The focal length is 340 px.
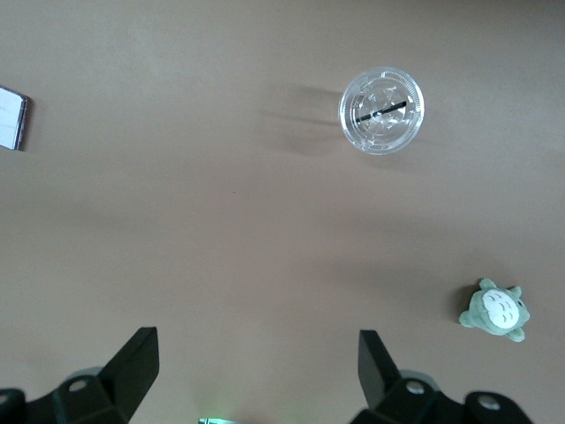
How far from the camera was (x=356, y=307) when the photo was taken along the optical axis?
2.020ft

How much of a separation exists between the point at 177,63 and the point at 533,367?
836 mm

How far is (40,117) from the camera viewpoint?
53.3 cm

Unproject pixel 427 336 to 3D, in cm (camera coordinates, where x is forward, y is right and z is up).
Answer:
(63.0, 26.5, -22.8)

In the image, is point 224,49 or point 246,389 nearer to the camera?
point 224,49

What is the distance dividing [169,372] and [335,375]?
317 millimetres

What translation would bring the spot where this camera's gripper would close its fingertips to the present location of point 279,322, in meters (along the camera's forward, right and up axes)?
(0.458, 0.001, -0.140)

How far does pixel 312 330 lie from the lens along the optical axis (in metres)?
0.63

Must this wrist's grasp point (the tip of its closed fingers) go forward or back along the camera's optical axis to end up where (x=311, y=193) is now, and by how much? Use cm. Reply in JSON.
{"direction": "forward", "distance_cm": 40.1}

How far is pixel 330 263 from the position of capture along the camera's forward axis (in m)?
0.59

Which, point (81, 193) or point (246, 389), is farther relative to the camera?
point (246, 389)

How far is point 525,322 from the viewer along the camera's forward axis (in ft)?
2.04

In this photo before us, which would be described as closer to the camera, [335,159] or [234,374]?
[335,159]

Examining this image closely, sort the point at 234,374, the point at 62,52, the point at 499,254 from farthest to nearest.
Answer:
1. the point at 234,374
2. the point at 499,254
3. the point at 62,52

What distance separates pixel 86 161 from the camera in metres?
0.55

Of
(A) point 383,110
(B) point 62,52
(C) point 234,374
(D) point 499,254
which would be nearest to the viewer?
(A) point 383,110

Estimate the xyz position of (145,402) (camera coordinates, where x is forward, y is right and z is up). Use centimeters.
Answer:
(66.6, -27.4, -37.2)

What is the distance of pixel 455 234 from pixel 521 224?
0.11m

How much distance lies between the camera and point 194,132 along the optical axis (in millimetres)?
540

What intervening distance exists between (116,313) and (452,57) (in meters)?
0.71

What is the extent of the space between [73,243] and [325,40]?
0.53 meters

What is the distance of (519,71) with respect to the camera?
52.0cm

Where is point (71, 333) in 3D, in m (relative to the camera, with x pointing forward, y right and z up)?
(0.626, -0.396, -0.222)

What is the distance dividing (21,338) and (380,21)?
824 millimetres

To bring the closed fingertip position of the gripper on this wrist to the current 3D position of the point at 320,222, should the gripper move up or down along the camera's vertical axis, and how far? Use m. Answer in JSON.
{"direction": "up", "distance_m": 0.045}

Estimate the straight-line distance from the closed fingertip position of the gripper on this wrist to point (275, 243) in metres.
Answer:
0.42

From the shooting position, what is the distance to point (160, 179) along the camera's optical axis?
1.830 ft
